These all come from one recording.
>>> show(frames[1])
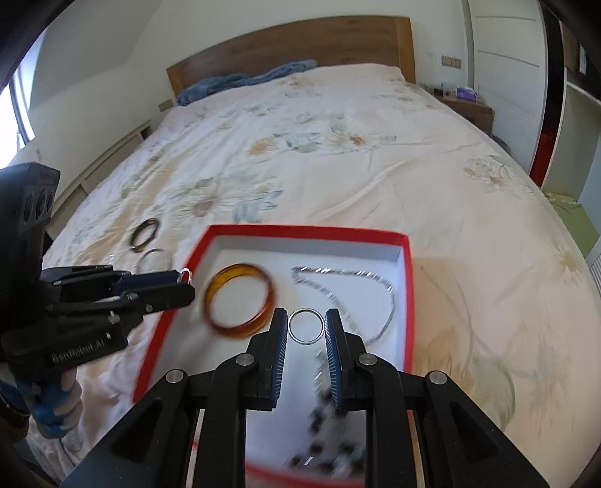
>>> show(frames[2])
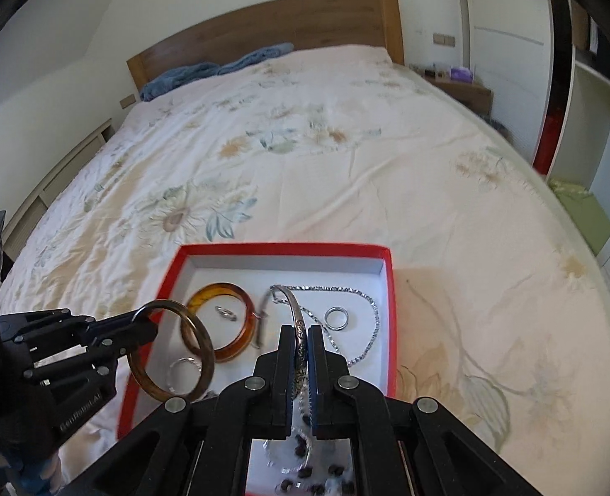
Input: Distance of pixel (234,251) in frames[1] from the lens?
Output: About 25.6 cm
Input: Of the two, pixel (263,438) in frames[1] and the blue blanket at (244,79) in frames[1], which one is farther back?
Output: The blue blanket at (244,79) in frames[1]
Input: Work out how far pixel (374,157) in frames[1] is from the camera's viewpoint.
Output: About 33.4 cm
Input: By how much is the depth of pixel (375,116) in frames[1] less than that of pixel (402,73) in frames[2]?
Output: 35.5 cm
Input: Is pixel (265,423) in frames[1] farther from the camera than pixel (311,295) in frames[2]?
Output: No
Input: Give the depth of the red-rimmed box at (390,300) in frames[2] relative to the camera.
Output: About 17.8 cm
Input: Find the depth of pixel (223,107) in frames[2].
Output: About 72.3 cm
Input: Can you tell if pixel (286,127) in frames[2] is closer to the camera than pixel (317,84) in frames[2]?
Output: Yes
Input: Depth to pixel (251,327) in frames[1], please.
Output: About 19.3 cm
